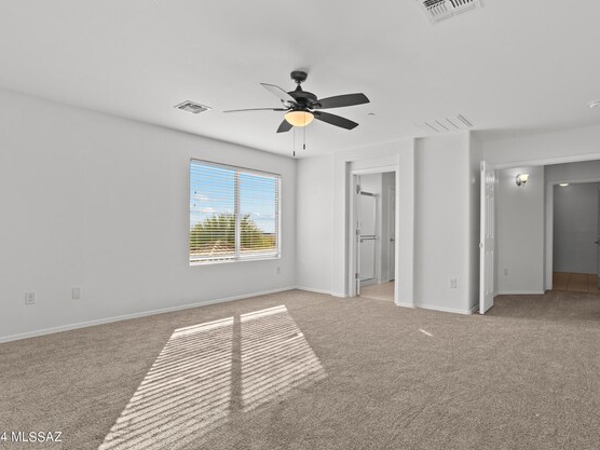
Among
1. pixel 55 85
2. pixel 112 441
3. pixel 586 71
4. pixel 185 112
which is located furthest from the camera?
pixel 185 112

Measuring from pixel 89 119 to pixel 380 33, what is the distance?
347 centimetres

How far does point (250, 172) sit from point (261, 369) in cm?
388

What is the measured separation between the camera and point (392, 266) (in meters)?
8.28

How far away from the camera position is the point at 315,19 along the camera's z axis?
2.44 m

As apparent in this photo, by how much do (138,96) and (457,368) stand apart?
3954 millimetres

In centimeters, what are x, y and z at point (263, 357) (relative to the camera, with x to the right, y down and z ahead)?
(-31, 116, 324)

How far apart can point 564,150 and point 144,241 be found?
5.67 meters

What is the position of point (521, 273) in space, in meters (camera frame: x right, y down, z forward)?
(3.93, 0.86, 6.44)

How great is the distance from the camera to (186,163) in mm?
5312

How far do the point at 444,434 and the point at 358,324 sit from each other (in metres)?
2.38

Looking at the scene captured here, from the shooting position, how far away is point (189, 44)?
2.81 metres

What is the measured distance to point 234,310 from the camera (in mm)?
5177

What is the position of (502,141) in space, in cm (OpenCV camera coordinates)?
(300, -123, 542)

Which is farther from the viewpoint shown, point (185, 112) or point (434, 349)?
point (185, 112)

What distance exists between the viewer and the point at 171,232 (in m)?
5.16

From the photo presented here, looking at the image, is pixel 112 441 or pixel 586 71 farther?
pixel 586 71

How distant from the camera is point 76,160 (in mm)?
4277

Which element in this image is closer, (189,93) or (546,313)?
(189,93)

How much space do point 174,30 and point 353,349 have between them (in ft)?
9.77

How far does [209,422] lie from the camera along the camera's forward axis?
2160 mm

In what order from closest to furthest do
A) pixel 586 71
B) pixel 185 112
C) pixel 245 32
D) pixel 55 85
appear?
pixel 245 32
pixel 586 71
pixel 55 85
pixel 185 112

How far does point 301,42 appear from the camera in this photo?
8.92ft
